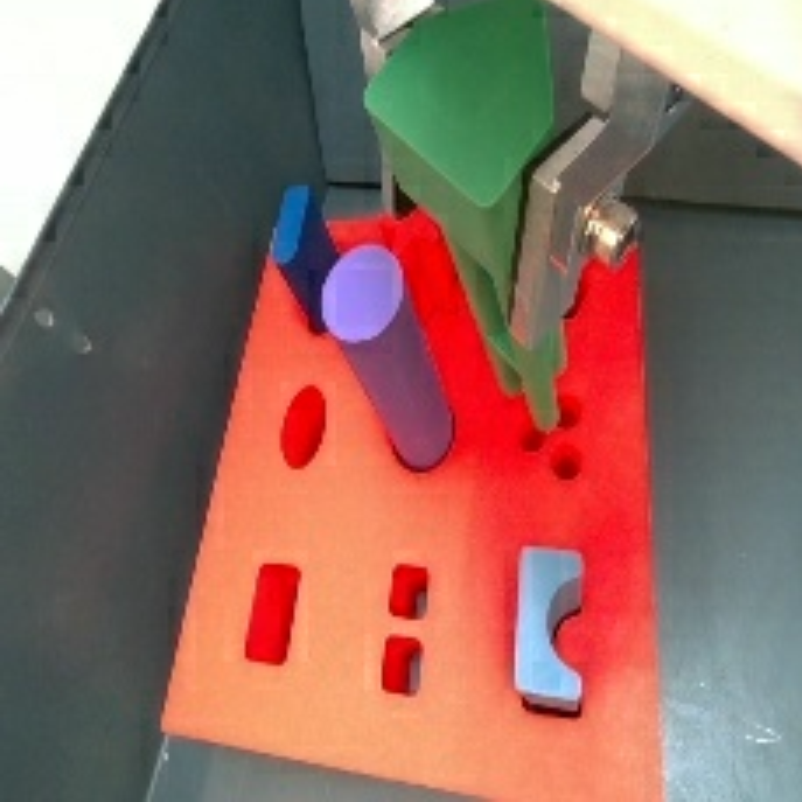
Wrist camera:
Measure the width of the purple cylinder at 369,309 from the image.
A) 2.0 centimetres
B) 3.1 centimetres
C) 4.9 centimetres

B

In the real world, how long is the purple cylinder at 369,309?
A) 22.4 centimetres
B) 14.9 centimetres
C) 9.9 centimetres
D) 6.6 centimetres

C

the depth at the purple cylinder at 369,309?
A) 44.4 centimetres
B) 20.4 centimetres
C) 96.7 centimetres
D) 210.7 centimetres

B

